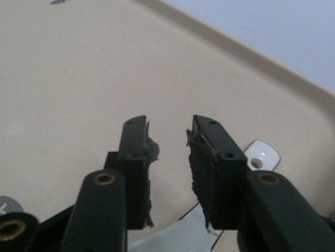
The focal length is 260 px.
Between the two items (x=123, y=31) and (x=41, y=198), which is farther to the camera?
(x=123, y=31)

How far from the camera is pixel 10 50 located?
19.4cm

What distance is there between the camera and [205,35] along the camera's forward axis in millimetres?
201

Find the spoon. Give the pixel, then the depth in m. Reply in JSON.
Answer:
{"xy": [259, 155], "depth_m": 0.155}

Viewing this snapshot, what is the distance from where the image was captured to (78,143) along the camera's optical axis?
0.155 metres

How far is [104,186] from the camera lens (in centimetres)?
6.7

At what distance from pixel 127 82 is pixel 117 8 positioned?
85mm

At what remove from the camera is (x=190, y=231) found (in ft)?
0.420

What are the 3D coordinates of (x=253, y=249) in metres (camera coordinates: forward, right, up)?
(0.067, 0.021, -0.031)

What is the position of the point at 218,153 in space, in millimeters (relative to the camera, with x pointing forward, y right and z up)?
(77, 15, -8)

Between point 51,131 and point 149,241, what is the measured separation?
3.50 inches

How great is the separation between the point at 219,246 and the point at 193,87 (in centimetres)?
10.0

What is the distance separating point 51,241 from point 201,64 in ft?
0.523

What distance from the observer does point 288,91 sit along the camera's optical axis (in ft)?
0.588

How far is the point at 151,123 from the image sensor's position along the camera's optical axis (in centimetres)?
16.5

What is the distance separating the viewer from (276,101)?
6.92 inches

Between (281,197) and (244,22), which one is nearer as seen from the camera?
(281,197)

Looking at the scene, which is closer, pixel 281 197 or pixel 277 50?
pixel 281 197
